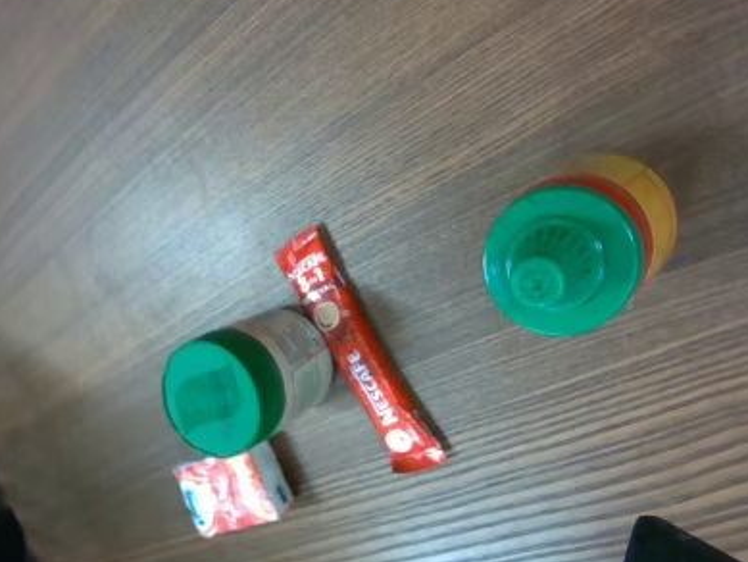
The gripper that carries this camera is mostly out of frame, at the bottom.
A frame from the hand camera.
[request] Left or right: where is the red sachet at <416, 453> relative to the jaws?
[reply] Right
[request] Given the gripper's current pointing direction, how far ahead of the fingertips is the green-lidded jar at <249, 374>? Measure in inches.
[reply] 7.8 inches
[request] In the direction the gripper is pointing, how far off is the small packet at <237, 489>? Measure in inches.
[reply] 9.9 inches
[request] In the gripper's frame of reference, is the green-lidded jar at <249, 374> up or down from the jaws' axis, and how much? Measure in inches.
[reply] Down by 3.3 inches
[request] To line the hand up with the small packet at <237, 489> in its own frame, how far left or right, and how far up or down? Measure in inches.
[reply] Left by 2.3 inches / down by 7.9 inches
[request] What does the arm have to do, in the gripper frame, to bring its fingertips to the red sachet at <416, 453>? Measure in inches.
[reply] Right by 2.1 inches / down by 5.9 inches / forward by 8.7 inches
